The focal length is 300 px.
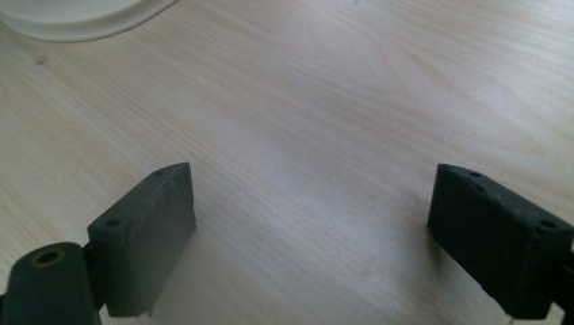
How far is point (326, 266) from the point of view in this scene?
0.321ft

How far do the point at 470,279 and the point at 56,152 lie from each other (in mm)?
161

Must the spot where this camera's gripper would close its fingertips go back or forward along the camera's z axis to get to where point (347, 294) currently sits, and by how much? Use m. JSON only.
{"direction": "back", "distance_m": 0.018}

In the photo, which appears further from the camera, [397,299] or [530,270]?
[397,299]

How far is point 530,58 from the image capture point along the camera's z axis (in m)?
0.145

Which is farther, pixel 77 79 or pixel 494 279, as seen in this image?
pixel 77 79

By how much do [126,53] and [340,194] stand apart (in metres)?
0.125

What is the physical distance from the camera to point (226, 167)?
0.116m

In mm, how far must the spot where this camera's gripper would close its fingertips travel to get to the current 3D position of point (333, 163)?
12

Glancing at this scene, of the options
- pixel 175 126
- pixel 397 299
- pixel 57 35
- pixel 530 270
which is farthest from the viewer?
pixel 57 35

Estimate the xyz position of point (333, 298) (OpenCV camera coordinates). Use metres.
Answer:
(0.015, 0.043, 0.093)

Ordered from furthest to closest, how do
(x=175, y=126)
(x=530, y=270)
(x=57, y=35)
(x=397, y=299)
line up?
(x=57, y=35) > (x=175, y=126) > (x=397, y=299) > (x=530, y=270)

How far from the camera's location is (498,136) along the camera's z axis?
0.404 ft

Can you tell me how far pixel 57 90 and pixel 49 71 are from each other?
0.048ft

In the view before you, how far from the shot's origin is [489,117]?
0.420 ft

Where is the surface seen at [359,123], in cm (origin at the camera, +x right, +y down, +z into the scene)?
(3.1, -1.6, 12.6)

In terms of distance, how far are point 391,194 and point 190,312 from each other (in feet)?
0.263

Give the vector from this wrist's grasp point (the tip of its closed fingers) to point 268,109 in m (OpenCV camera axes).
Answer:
(-0.017, -0.030, 0.017)

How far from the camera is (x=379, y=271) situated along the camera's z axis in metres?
0.097

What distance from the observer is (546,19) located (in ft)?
0.522

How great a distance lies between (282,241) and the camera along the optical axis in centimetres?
10.2

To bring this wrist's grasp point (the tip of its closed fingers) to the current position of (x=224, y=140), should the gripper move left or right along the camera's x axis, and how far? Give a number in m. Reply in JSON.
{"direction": "left", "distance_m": 0.035}

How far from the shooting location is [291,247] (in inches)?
3.97

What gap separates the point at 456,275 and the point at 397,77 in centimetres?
8.8

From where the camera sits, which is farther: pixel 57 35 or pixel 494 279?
pixel 57 35

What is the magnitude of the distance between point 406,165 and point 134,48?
14.1cm

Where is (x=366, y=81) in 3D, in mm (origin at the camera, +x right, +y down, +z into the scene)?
(37, -37, 137)
